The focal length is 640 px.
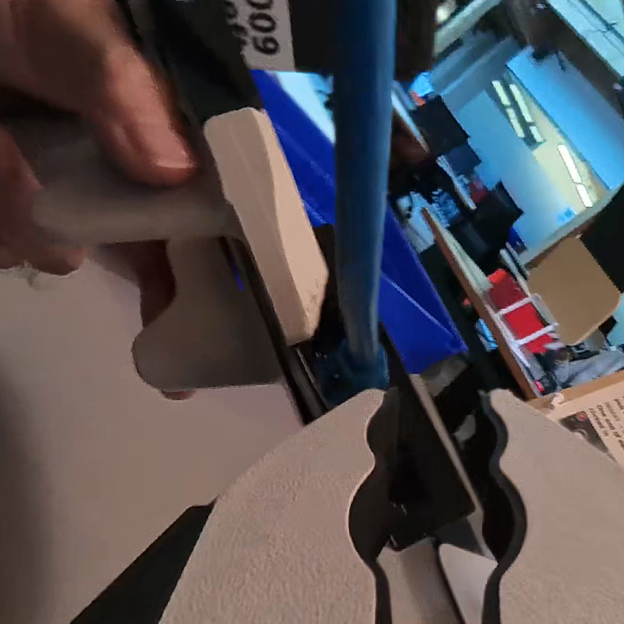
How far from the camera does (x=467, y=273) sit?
2.264 meters

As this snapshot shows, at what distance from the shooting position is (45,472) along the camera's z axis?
0.261 meters

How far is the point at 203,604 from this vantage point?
3.03 inches

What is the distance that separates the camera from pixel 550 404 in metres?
0.478

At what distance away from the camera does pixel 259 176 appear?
0.158 metres

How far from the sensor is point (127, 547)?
26.3 centimetres
